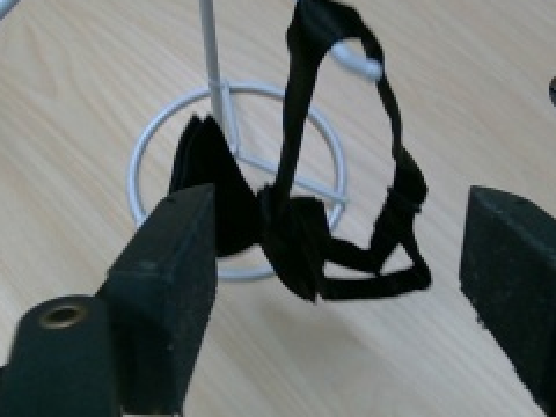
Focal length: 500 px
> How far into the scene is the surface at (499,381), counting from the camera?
About 279 mm
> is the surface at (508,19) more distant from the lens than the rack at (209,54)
Yes
